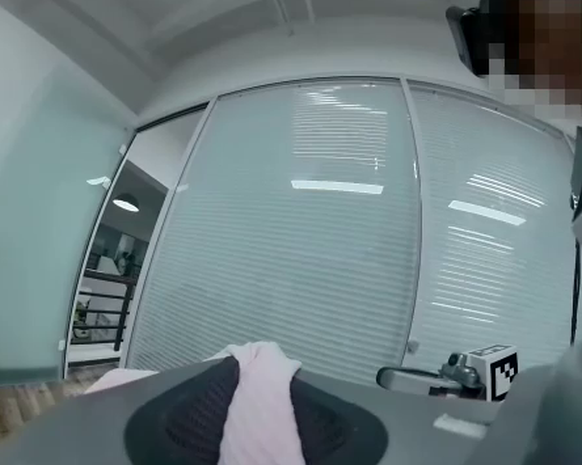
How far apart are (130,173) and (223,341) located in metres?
2.199

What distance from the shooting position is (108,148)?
121.0 cm

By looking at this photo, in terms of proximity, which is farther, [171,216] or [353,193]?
[171,216]

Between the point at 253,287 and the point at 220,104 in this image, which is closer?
the point at 253,287

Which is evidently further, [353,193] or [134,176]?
[134,176]

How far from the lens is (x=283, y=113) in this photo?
1.001 meters

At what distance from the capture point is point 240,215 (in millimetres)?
814

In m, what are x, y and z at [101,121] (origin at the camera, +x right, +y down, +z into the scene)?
(-1.509, -1.040, 1.110)

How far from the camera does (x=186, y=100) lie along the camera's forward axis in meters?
1.295

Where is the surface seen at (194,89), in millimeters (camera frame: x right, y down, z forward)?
(-713, -1204, 1338)

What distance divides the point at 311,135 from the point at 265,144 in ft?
0.720

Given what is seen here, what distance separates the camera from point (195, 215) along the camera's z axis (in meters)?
0.859

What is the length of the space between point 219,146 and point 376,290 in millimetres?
1008

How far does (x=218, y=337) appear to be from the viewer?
639 millimetres

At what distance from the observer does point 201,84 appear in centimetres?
134.8

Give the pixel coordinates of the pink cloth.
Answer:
(258, 438)

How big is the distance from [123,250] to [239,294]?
238.1 cm

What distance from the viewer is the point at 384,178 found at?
762 mm
